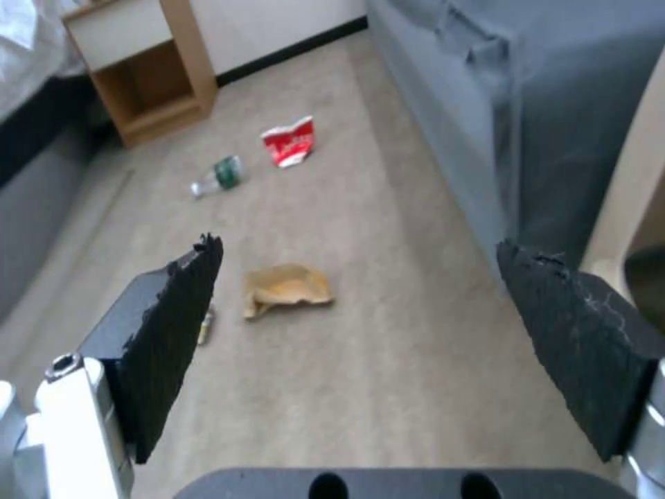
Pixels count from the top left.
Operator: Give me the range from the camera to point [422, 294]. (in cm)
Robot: 62.0 cm
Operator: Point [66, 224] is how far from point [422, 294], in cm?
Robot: 130.9 cm
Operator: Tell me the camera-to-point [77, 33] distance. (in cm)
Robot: 131.9 cm
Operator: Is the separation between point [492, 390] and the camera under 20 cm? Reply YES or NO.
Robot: NO
